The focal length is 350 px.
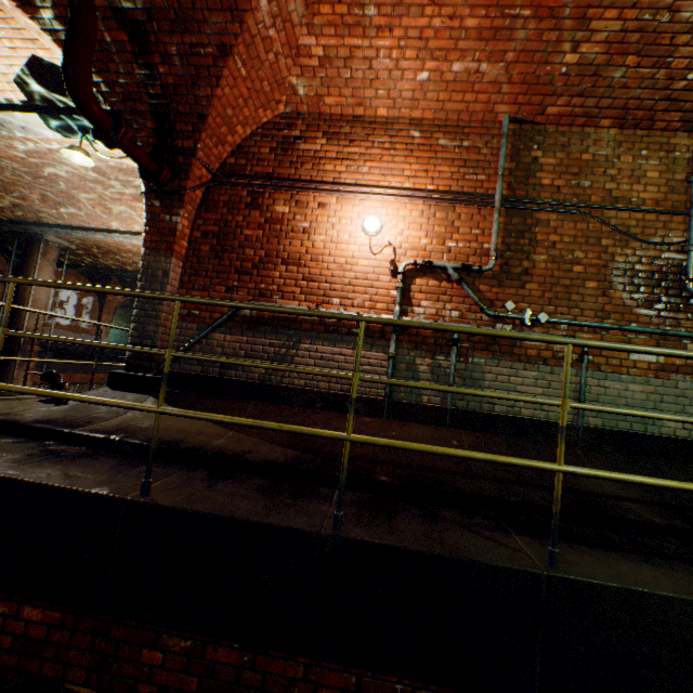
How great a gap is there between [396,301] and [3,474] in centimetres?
383

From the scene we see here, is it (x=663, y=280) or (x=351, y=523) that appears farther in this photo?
(x=663, y=280)

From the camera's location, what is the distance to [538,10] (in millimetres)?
3402

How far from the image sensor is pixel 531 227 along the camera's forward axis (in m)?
4.38

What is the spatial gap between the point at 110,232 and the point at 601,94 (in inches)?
476

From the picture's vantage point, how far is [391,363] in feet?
14.1

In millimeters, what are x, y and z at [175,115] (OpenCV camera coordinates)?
(-2103, -2851, 4273)

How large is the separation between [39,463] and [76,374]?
61.8 feet

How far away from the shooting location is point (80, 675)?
7.04 ft

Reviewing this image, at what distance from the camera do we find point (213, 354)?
4.61 m

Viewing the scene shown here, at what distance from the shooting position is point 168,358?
2.29 meters

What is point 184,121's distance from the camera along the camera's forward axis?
4.29m

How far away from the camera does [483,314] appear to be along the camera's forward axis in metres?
4.34

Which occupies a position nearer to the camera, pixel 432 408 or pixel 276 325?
pixel 432 408

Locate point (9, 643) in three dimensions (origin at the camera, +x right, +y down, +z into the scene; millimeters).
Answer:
(-2148, 1893, 2207)

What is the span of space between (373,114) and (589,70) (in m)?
2.49

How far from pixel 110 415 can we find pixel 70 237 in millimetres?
13092

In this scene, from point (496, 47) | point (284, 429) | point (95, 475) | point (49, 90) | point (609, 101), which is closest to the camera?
point (284, 429)

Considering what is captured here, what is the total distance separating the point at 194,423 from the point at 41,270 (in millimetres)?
14289

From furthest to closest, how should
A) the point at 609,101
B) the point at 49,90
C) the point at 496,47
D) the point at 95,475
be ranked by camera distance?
1. the point at 49,90
2. the point at 609,101
3. the point at 496,47
4. the point at 95,475

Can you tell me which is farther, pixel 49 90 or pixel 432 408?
pixel 49 90

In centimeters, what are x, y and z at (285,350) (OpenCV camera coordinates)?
(-80, 5, 452)

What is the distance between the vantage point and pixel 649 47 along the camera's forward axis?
3.56 m
